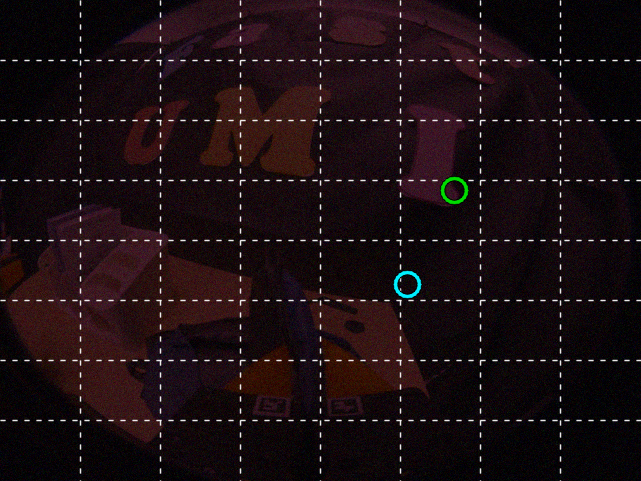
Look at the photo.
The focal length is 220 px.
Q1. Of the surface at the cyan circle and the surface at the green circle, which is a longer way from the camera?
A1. surface at the cyan circle

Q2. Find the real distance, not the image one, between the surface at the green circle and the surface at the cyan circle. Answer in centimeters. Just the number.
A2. 32.6

